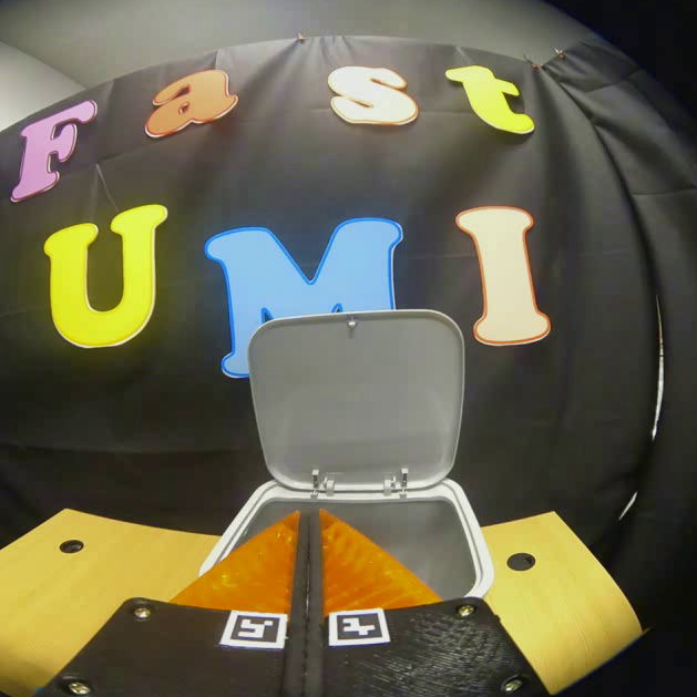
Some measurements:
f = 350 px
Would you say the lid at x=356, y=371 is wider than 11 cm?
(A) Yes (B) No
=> (A)
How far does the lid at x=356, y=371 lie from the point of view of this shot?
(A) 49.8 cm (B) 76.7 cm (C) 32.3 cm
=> (C)
